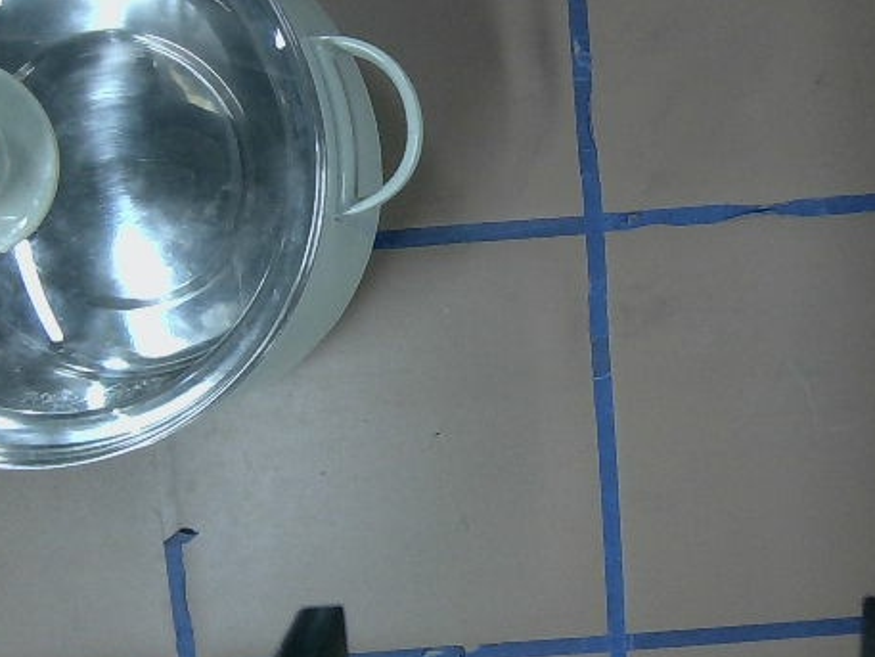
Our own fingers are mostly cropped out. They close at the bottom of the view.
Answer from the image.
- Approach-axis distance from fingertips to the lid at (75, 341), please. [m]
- 0.269 m.
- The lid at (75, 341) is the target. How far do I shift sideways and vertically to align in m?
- Left by 0.232 m, then up by 0.010 m.
